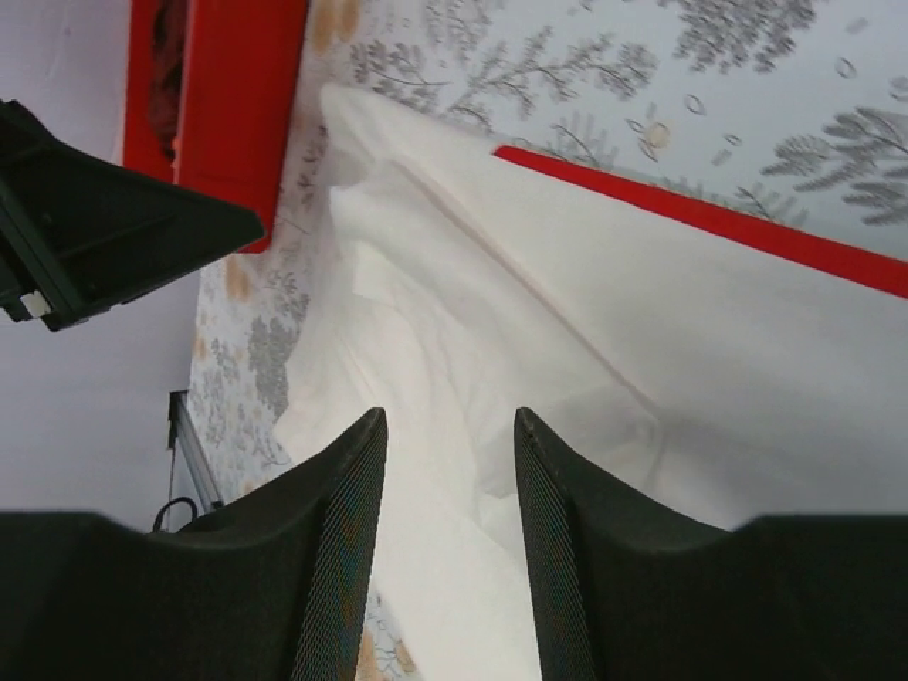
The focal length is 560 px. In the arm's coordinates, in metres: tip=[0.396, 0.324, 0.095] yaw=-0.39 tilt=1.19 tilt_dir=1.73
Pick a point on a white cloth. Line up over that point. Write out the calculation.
White cloth: at (727, 375)
Where the gripper would land: (592, 409)
Gap right in the picture ≈ 0.044 m
Gap up in the picture ≈ 0.012 m
Picture right, in the arm's axes = (cos(yaw), sin(yaw)) = (cos(-0.39), sin(-0.39)) = (0.925, -0.380)
Picture up, in the arm's axes = (-sin(yaw), cos(yaw)) = (0.380, 0.925)
Move = gap right × picture right + gap up × picture up = 0.044 × (0.925, -0.380) + 0.012 × (0.380, 0.925) = (0.045, -0.006) m
New position = tip + move = (0.396, 0.324) + (0.045, -0.006) = (0.441, 0.318) m
Distance to move = √(0.045² + (-0.006)²) = 0.045 m
Lined up before moving (within 0.02 m)? 0.045 ≥ 0.02, so no
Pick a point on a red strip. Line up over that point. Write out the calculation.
Red strip: at (859, 266)
Where the gripper would land: (592, 409)
Gap right in the picture ≈ 0.075 m
Gap up in the picture ≈ 0.037 m
Picture right, in the arm's axes = (cos(yaw), sin(yaw)) = (cos(-0.39), sin(-0.39)) = (0.925, -0.380)
Picture up, in the arm's axes = (-sin(yaw), cos(yaw)) = (0.380, 0.925)
Move = gap right × picture right + gap up × picture up = 0.075 × (0.925, -0.380) + 0.037 × (0.380, 0.925) = (0.083, 0.006) m
New position = tip + move = (0.396, 0.324) + (0.083, 0.006) = (0.479, 0.330) m
Distance to move = √(0.083² + 0.006²) = 0.083 m
Lined up before moving (within 0.02 m)? 0.083 ≥ 0.02, so no
